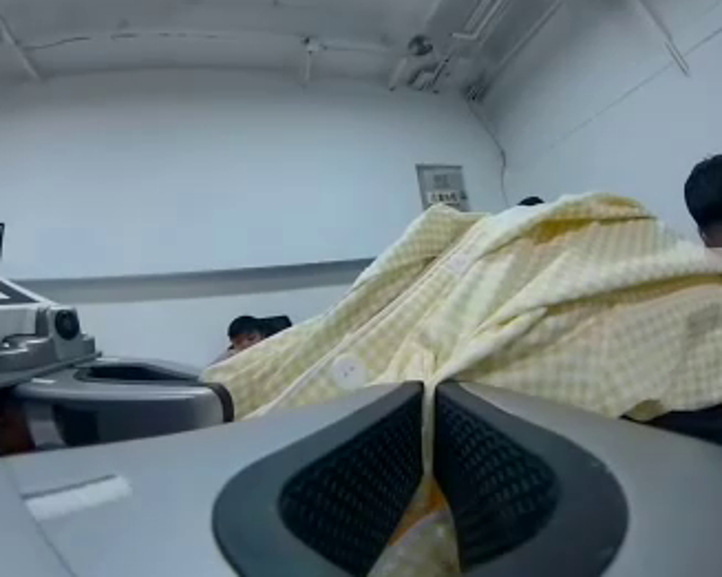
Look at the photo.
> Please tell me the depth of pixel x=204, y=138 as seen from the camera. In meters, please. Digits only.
2.27
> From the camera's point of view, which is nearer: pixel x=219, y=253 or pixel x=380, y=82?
pixel x=219, y=253
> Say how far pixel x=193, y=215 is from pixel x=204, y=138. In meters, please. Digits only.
0.60
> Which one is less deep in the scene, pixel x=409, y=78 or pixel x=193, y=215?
pixel x=193, y=215
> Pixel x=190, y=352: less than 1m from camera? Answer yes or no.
no
